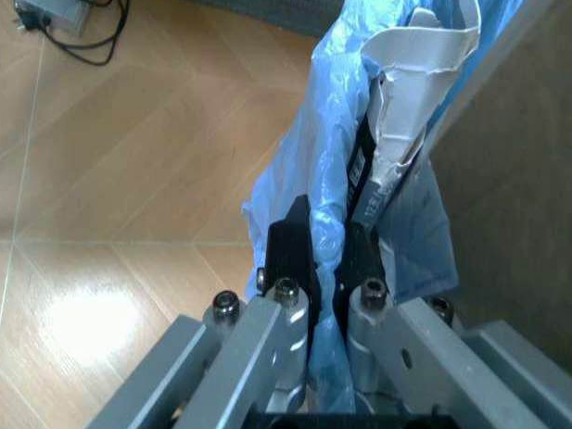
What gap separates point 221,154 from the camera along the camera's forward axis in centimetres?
88.8

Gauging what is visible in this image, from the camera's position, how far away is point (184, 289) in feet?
2.546

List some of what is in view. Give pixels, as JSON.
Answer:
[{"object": "light-blue bag", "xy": [317, 148]}]

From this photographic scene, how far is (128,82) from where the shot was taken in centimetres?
85.5

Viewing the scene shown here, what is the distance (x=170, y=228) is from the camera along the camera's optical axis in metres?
0.799

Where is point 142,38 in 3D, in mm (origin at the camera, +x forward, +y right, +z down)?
(895, -429, -394)

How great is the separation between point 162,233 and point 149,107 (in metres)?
0.281

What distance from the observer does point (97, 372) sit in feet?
2.235

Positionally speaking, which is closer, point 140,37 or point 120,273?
point 120,273

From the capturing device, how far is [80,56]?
830mm

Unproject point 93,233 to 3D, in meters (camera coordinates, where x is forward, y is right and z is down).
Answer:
(0.745, -0.478, 0.035)

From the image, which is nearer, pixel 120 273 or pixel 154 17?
pixel 120 273

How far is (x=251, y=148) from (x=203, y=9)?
0.391m

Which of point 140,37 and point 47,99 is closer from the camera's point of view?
point 47,99

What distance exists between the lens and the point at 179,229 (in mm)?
806

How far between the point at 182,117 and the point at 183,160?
0.340 ft

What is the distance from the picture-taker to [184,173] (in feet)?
2.769

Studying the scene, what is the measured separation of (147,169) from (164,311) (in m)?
0.292
